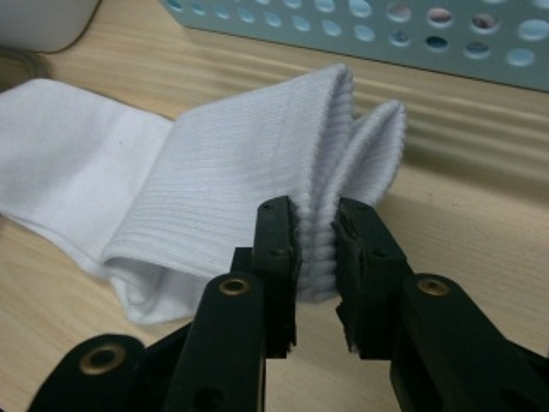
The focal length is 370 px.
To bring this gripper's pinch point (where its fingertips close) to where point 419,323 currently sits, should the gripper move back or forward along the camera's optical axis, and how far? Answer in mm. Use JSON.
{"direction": "back", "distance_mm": 50}

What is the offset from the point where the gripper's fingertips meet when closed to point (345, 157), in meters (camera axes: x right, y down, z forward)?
(0.012, -0.022, 0.004)

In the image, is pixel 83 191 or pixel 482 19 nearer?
pixel 482 19

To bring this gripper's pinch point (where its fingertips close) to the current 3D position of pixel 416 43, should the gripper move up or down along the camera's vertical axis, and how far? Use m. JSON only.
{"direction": "up", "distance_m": 0.073}

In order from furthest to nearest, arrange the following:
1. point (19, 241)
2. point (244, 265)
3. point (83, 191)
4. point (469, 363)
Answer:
point (19, 241) > point (83, 191) > point (244, 265) > point (469, 363)

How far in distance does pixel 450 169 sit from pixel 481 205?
0.019 metres

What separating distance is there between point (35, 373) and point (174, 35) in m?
0.204

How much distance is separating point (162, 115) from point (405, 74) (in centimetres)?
13.1

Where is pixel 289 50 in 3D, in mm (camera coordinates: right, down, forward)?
(8, -81, 195)

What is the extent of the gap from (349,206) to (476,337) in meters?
0.046

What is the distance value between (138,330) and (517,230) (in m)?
0.174

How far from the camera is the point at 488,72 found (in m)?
0.151

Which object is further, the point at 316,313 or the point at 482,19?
the point at 316,313

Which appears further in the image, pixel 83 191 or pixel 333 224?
pixel 83 191

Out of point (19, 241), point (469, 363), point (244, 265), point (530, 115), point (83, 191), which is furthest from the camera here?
point (19, 241)

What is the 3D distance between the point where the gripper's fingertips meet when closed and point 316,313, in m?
0.062

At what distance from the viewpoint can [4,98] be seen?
205mm

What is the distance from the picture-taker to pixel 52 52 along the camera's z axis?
0.252 metres

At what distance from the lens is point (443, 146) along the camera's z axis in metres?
0.159

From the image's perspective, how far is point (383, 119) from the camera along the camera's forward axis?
0.393ft

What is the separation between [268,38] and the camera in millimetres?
194

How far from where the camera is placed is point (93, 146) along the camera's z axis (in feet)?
0.675

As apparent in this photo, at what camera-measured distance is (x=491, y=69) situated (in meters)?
0.149

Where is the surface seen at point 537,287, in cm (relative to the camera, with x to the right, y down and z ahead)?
(9.8, 3.0, 13.6)

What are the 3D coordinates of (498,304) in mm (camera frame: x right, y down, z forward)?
(85, 37, 139)

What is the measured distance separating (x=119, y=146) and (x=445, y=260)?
17.0 cm

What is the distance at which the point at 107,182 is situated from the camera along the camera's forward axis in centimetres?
20.0
